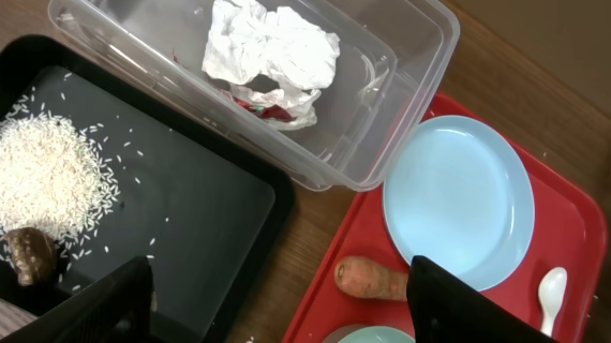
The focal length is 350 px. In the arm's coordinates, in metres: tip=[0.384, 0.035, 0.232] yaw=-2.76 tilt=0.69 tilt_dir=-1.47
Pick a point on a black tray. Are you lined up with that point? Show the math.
Black tray: pixel (209, 209)
Where the gripper would land, going straight down: (225, 236)
Gap right in the picture ~ -0.016 m
Gap up in the picture ~ 0.025 m
Picture right, in the arm's axes = (cos(yaw), sin(yaw)) = (cos(-2.76), sin(-2.76)) = (-0.928, -0.372)
Picture up, in the arm's axes = (-sin(yaw), cos(yaw)) = (0.372, -0.928)
Move = gap right * picture right + gap up * picture up = -0.016 * (-0.928, -0.372) + 0.025 * (0.372, -0.928) = (0.024, -0.017) m
Goal = tip + move = (0.384, 0.035) + (0.024, -0.017) = (0.408, 0.018) m
Length of the move = sqrt(0.024**2 + (-0.017)**2) = 0.029 m
Lined up (within 0.02 m)? 0.029 >= 0.02, so no
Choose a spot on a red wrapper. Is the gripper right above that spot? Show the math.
Red wrapper: pixel (278, 113)
Where the gripper would land, going straight down: (225, 236)
Gap right in the picture ~ 0.031 m
Gap up in the picture ~ 0.096 m
Picture right, in the arm's axes = (cos(yaw), sin(yaw)) = (cos(-2.76), sin(-2.76)) = (-0.928, -0.372)
Picture up, in the arm's axes = (-sin(yaw), cos(yaw)) = (0.372, -0.928)
Move = gap right * picture right + gap up * picture up = 0.031 * (-0.928, -0.372) + 0.096 * (0.372, -0.928) = (0.007, -0.101) m
Goal = tip + move = (0.384, 0.035) + (0.007, -0.101) = (0.391, -0.066) m
Length of the move = sqrt(0.007**2 + (-0.101)**2) = 0.101 m
Lined up (within 0.02 m)? 0.101 >= 0.02, so no
